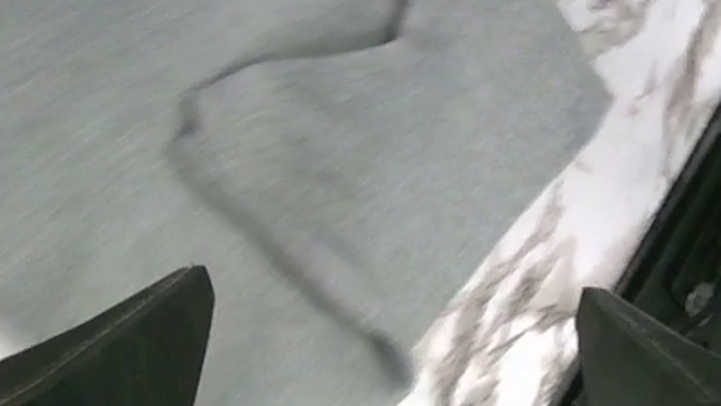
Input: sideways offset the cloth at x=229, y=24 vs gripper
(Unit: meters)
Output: Left by 0.06 m
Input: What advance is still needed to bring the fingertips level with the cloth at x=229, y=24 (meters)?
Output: Approximately 0.14 m
